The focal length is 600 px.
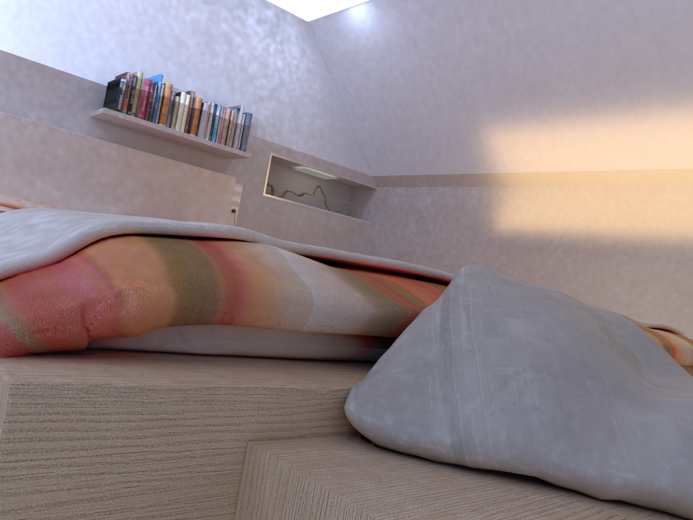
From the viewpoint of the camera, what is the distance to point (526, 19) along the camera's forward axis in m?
3.11

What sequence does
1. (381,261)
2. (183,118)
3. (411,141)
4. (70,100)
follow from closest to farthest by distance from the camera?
(381,261)
(70,100)
(183,118)
(411,141)

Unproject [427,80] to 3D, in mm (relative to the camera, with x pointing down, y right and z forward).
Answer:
(-1132, 512, 3796)

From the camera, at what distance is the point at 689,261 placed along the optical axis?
2.98 meters

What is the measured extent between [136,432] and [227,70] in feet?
12.0

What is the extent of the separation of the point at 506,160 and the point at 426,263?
0.95m

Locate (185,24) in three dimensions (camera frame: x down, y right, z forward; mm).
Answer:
(-1425, -978, 3637)

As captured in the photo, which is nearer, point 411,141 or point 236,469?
point 236,469

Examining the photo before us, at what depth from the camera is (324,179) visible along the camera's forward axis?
189 inches

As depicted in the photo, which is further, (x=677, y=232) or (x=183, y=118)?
(x=183, y=118)

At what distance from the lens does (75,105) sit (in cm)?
327

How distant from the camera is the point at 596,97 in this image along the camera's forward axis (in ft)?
10.2

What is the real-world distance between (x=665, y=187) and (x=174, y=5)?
296 centimetres

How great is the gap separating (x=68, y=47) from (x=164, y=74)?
1.78 ft

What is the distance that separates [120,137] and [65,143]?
0.34 m

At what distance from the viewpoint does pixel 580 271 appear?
3401 millimetres

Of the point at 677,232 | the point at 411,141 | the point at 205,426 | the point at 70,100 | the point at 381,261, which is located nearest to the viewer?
the point at 205,426

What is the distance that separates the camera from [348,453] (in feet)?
1.94

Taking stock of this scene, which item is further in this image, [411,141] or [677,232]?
[411,141]

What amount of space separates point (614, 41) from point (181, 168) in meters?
2.44

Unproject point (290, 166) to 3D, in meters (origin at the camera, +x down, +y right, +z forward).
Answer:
(-0.70, -0.42, 4.54)

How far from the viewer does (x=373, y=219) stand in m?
4.75

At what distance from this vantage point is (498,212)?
388 centimetres
